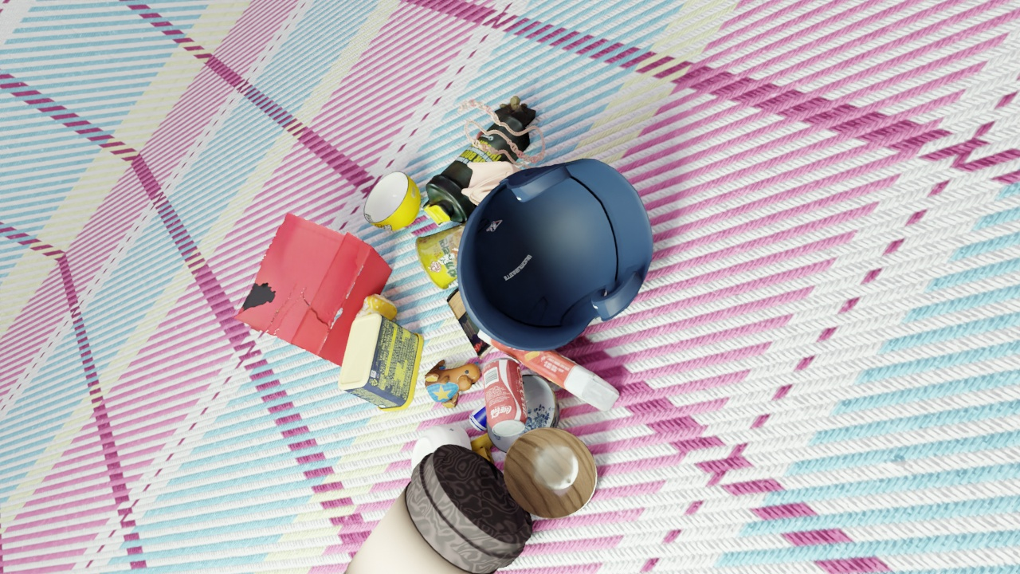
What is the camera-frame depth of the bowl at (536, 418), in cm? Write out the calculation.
Edges: (548, 382), (500, 450)
Actual span across the view ≈ 11.5 cm
Apparent span = sqrt((548 - 500)^2 + (450 - 382)^2) = 83 px
Focal length ≈ 730 px
Depth = focal length * actual span / apparent span = 730 * 11.5 / 83 = 101.1 cm
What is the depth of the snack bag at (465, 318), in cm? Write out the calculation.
Edges: (450, 293), (484, 352)
Actual span across the view ≈ 10.9 cm
Apparent span = sqrt((484 - 450)^2 + (352 - 293)^2) = 68 px
Depth = focal length * actual span / apparent span = 730 * 10.9 / 68 = 117.0 cm
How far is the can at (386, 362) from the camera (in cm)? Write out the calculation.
Edges: (391, 320), (370, 403)
Actual span across the view ≈ 14.1 cm
Apparent span = sqrt((391 - 370)^2 + (403 - 320)^2) = 86 px
Depth = focal length * actual span / apparent span = 730 * 14.1 / 86 = 119.7 cm
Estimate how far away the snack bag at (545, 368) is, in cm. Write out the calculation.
Edges: (479, 331), (610, 409)
Actual span across the view ≈ 21.1 cm
Apparent span = sqrt((610 - 479)^2 + (409 - 331)^2) = 152 px
Depth = focal length * actual span / apparent span = 730 * 21.1 / 152 = 101.3 cm
